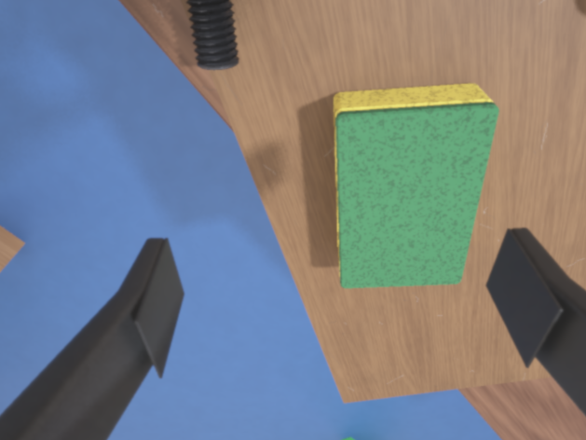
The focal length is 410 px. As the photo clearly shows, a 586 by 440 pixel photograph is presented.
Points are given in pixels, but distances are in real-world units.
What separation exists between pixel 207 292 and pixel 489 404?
1348mm

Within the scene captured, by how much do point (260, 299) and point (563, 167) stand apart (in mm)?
1473

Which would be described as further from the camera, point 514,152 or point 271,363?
point 271,363

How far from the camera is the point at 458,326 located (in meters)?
0.32

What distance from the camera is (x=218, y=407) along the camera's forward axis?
7.032ft

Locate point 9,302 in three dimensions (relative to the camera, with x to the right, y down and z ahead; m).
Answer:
(-1.161, 0.339, 1.704)

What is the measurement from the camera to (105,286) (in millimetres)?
1627

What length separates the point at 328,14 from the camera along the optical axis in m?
0.20

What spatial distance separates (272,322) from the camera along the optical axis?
67.61 inches

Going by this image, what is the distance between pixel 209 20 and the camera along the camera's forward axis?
174mm

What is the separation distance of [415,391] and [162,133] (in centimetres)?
106.9

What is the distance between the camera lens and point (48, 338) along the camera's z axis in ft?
6.04

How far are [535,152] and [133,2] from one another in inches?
8.84

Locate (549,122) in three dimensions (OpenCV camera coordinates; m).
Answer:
(0.139, -0.053, 0.221)

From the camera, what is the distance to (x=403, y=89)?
20.9 cm

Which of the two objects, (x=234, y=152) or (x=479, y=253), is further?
(x=234, y=152)
